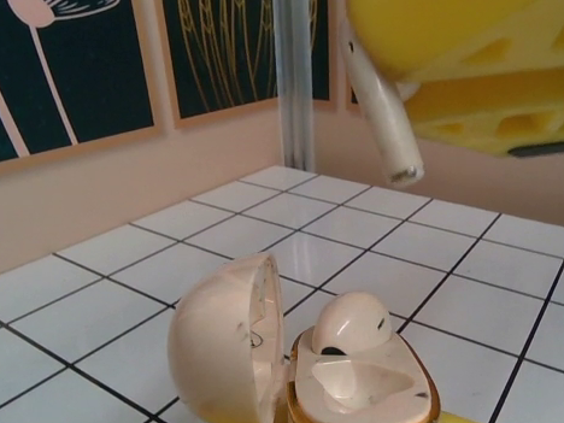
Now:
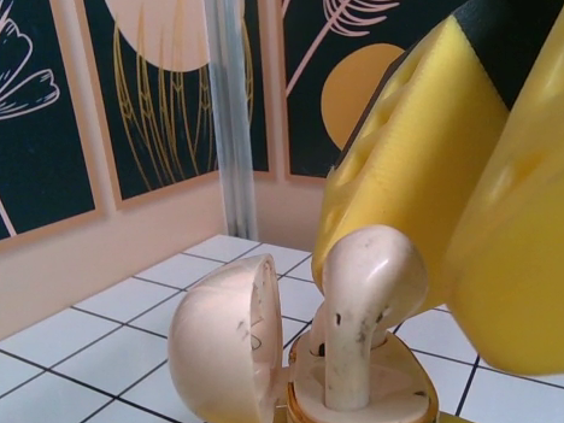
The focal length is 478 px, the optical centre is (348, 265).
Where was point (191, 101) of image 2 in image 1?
[252, 19]
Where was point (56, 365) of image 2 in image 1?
[113, 274]
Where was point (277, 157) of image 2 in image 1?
[339, 85]
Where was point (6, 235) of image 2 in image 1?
[68, 143]
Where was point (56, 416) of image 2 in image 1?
[112, 319]
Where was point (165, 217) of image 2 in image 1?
[223, 141]
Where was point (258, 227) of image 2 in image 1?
[316, 158]
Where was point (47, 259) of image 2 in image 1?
[107, 172]
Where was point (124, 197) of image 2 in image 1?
[183, 115]
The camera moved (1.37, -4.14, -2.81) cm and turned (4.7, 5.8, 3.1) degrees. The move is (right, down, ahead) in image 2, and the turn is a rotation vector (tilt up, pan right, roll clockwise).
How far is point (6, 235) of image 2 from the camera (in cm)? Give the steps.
In image 1: (68, 143)
Lens distortion: small
With the camera's turn undone = (68, 143) rotated by (-4.7, -5.8, -3.1) degrees = (-1, 194)
Parallax in y = 194 - 235 = -41 px
Pixels from centre = 194 - 265 = -71 px
Depth = (focal length * move down - pixels from centre * move ahead) / parallax = (478 * (-4.14) - (-71) * (-2.81)) / (-41) = (-1978.92 - 199.51) / (-41) = -2178.43 / (-41) = 53.1 cm
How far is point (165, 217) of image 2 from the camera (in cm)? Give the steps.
In image 1: (223, 141)
Lens distortion: small
With the camera's turn undone = (223, 141) rotated by (-4.7, -5.8, -3.1) degrees = (167, 187)
Parallax in y = 187 - 217 = -30 px
Pixels from centre = 187 - 265 = -78 px
Depth = (focal length * move down - pixels from centre * move ahead) / parallax = (478 * (-4.14) - (-78) * (-2.81)) / (-30) = (-1978.92 - 219.18) / (-30) = -2198.1 / (-30) = 73.3 cm
